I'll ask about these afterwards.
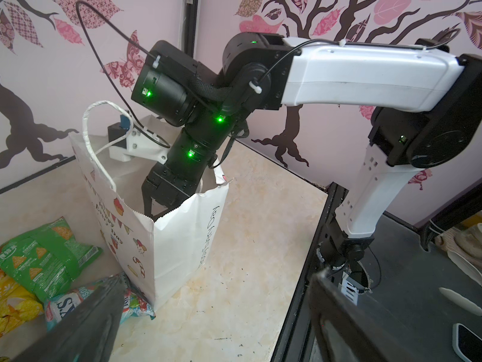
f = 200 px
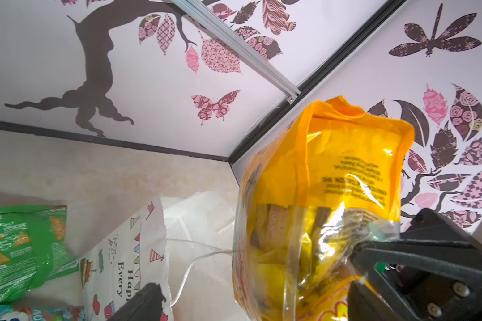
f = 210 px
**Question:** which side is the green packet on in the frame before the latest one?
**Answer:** left

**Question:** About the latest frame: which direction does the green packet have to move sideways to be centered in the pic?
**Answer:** right

